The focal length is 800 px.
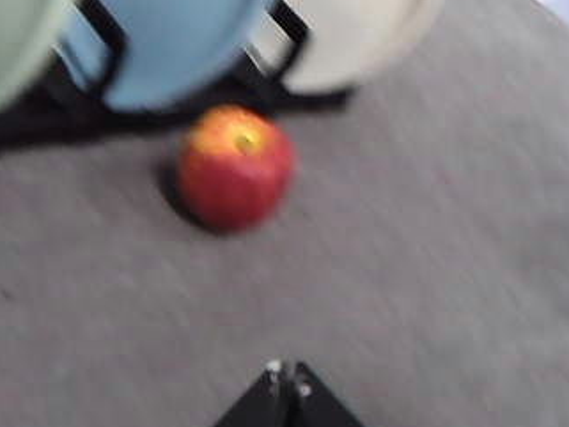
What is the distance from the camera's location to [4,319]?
1.333ft

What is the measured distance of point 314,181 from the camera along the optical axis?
23.19 inches

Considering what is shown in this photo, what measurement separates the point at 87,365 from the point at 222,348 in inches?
2.96

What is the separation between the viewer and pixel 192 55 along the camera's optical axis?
0.50 metres

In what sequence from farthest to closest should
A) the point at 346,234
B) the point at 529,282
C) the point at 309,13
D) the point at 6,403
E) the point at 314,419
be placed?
the point at 309,13 > the point at 529,282 > the point at 346,234 > the point at 6,403 > the point at 314,419

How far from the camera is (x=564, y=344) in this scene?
55.9 cm

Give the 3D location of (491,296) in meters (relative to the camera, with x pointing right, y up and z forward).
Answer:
(0.147, -0.059, 0.568)

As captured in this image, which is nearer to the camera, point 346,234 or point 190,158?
point 190,158

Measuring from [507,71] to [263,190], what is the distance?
47.1cm

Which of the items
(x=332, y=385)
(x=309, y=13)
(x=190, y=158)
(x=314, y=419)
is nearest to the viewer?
(x=314, y=419)

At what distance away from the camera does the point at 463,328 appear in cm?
53.3

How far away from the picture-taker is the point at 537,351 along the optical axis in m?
0.54

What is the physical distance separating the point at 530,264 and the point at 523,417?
0.15 metres

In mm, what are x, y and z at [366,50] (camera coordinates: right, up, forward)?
(62, 124, 616)

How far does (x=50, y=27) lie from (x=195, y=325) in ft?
0.57

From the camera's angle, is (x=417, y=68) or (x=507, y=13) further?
(x=507, y=13)

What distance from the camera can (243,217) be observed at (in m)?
0.49

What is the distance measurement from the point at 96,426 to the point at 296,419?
0.29 metres

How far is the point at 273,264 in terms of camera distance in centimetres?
50.8

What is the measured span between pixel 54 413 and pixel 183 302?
0.10 m

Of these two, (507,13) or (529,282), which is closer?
(529,282)

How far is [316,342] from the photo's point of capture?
47.2 cm

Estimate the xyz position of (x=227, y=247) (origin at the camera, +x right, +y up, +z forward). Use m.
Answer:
(-0.036, -0.021, 0.503)
